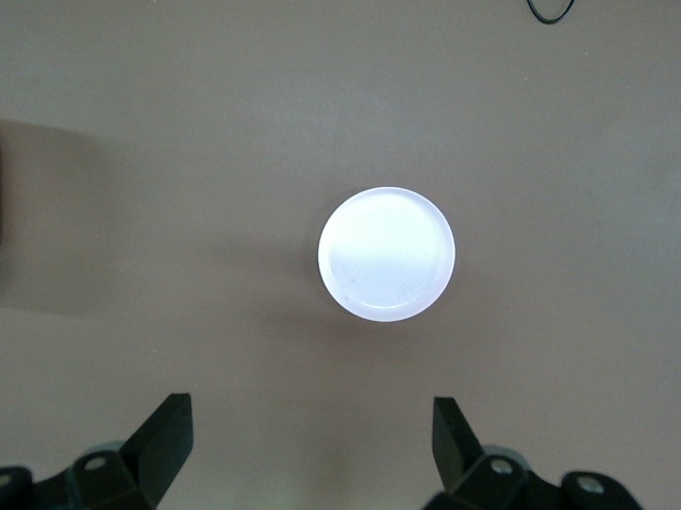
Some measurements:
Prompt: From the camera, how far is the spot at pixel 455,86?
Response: 53.6 centimetres

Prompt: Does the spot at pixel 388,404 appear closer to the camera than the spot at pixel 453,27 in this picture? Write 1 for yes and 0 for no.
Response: 0

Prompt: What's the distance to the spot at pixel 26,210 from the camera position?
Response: 56.1 centimetres

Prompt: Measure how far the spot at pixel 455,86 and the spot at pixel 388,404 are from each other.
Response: 45.7 centimetres

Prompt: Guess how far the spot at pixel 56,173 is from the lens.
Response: 55.2 centimetres

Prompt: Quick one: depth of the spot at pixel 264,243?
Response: 57.0 centimetres

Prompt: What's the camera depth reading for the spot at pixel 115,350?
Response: 59.6 centimetres

